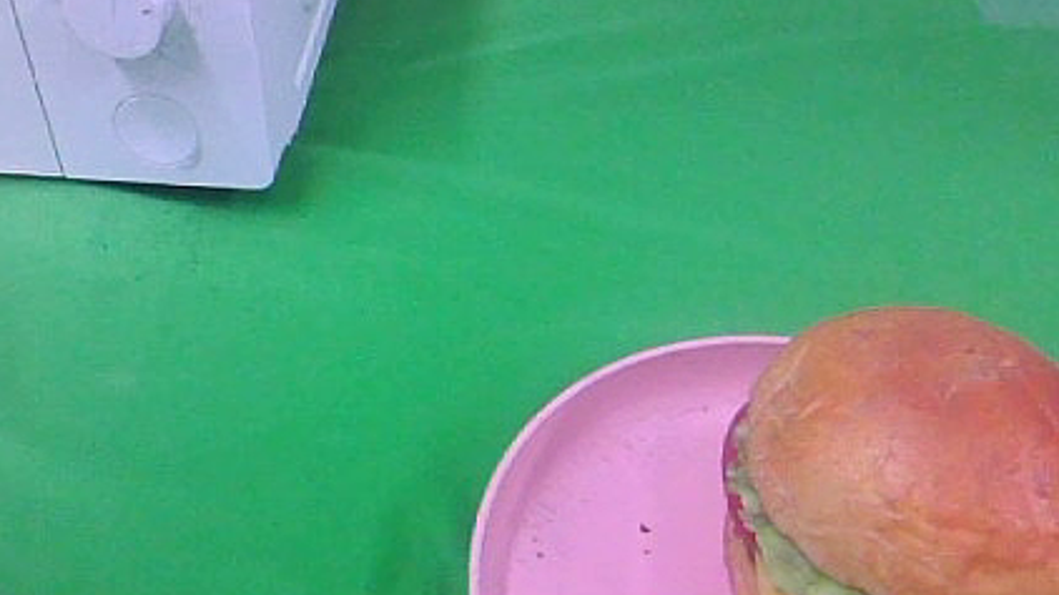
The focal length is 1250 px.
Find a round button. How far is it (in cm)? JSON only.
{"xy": [156, 126], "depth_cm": 51.2}
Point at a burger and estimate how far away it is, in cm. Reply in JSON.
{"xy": [927, 483], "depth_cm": 33.7}
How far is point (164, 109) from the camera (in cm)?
50.5
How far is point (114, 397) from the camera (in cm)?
48.8
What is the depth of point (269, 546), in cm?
44.6
